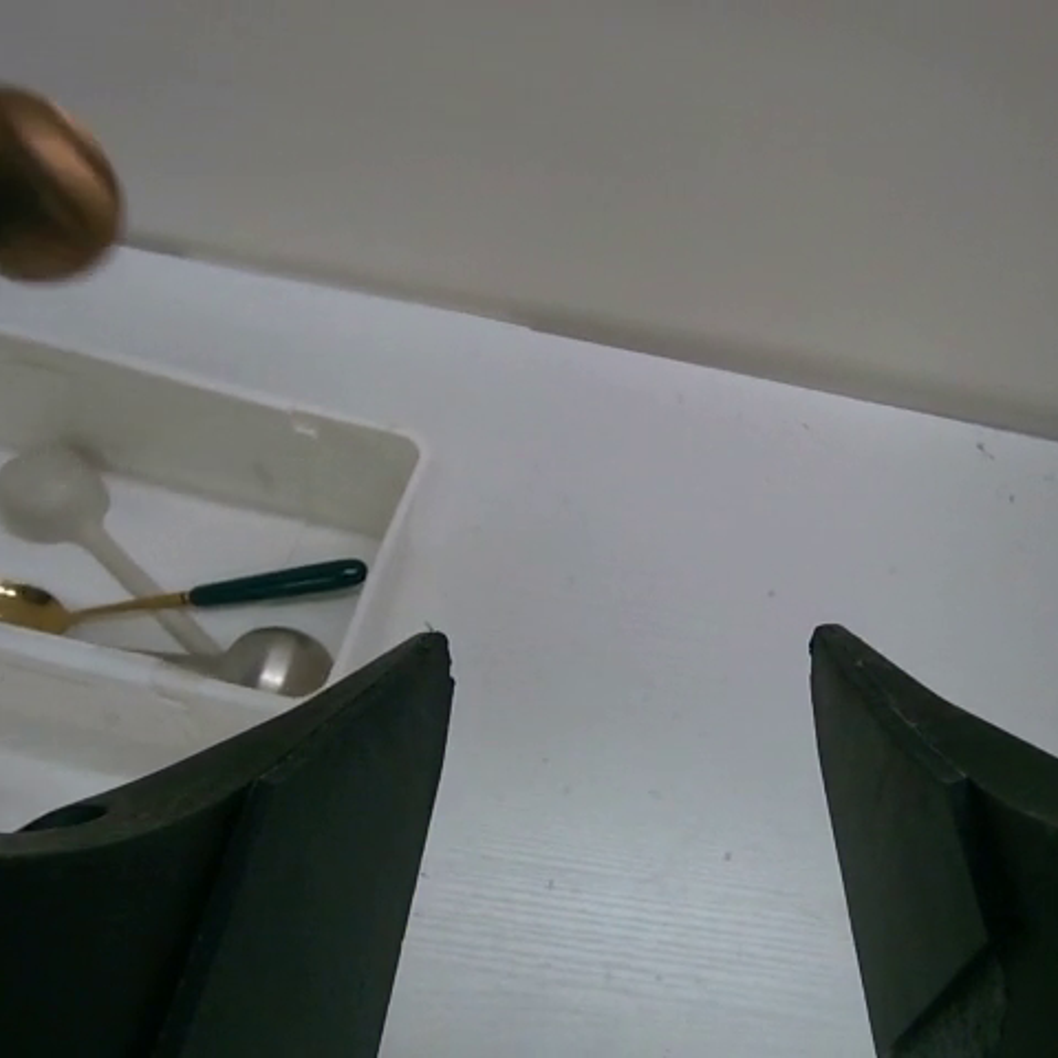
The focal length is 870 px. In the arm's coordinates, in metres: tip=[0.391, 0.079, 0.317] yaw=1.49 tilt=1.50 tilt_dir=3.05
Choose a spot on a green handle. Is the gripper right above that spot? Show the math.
Green handle: at (283, 583)
Going straight down, the gripper lands at: (523, 960)
Gap right in the picture: about -0.136 m
Gap up in the picture: about 0.165 m
Picture right, in the arm's axes = (cos(yaw), sin(yaw)) = (cos(1.49), sin(1.49)) = (0.081, 0.997)
Picture up, in the arm's axes = (-sin(yaw), cos(yaw)) = (-0.997, 0.081)
Move = gap right * picture right + gap up * picture up = -0.136 * (0.081, 0.997) + 0.165 * (-0.997, 0.081) = (-0.176, -0.122) m
Target = tip + move = (0.391, 0.079) + (-0.176, -0.122) = (0.215, -0.043) m
Length of the move = sqrt((-0.176)^2 + (-0.122)^2) = 0.214 m
Lined up (within 0.02 m)? 0.214 >= 0.02, so no
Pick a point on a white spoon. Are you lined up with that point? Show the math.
White spoon: at (49, 490)
Going straight down, the gripper lands at: (523, 960)
Gap right in the picture: about -0.252 m
Gap up in the picture: about 0.196 m
Picture right, in the arm's axes = (cos(yaw), sin(yaw)) = (cos(1.49), sin(1.49)) = (0.081, 0.997)
Picture up, in the arm's axes = (-sin(yaw), cos(yaw)) = (-0.997, 0.081)
Move = gap right * picture right + gap up * picture up = -0.252 * (0.081, 0.997) + 0.196 * (-0.997, 0.081) = (-0.216, -0.235) m
Target = tip + move = (0.391, 0.079) + (-0.216, -0.235) = (0.175, -0.156) m
Length of the move = sqrt((-0.216)^2 + (-0.235)^2) = 0.319 m
Lined up (within 0.02 m)? 0.319 >= 0.02, so no
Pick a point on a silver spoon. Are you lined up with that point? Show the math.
Silver spoon: at (281, 657)
Going straight down, the gripper lands at: (523, 960)
Gap right in the picture: about -0.129 m
Gap up in the picture: about 0.126 m
Picture right, in the arm's axes = (cos(yaw), sin(yaw)) = (cos(1.49), sin(1.49)) = (0.081, 0.997)
Picture up, in the arm's axes = (-sin(yaw), cos(yaw)) = (-0.997, 0.081)
Move = gap right * picture right + gap up * picture up = -0.129 * (0.081, 0.997) + 0.126 * (-0.997, 0.081) = (-0.136, -0.118) m
Target = tip + move = (0.391, 0.079) + (-0.136, -0.118) = (0.255, -0.039) m
Length of the move = sqrt((-0.136)^2 + (-0.118)^2) = 0.180 m
Lined up (within 0.02 m)? 0.180 >= 0.02, so no
